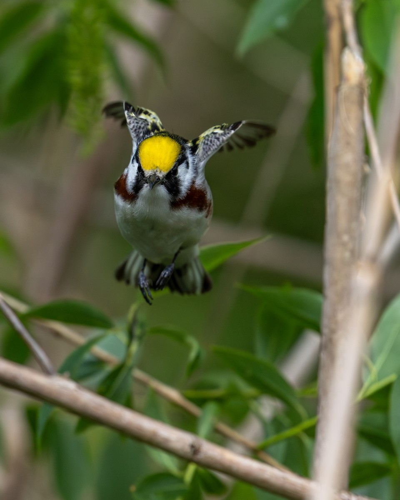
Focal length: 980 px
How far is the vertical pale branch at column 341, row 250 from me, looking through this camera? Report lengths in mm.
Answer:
About 429 millimeters
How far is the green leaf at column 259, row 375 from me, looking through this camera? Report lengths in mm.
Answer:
About 498 millimeters
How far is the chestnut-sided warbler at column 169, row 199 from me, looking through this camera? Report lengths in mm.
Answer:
About 419 millimeters
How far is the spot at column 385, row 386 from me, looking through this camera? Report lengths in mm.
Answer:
About 477 millimeters
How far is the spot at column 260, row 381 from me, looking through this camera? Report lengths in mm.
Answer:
About 501 millimeters
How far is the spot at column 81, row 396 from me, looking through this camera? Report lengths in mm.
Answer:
About 429 millimeters
